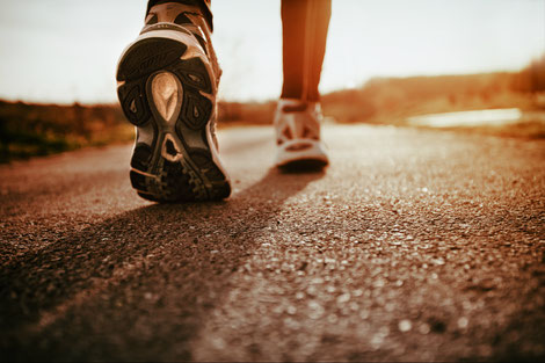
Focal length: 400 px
Distance between the black rubber outsole at 187,130 and the athletic shoe at 299,135 please
(Unit: centimeters) -> 29.0 cm
Determine the distance from the surface at 180,180 to the surface at 285,133. (Unit: centimeters) -> 30.9 cm
What depth does the camera see the black rubber outsole at 187,130 at in centimeters? -> 48.3 cm
Which one is more in the foreground, the athletic shoe at 299,135 or the surface at 180,180? -> The surface at 180,180
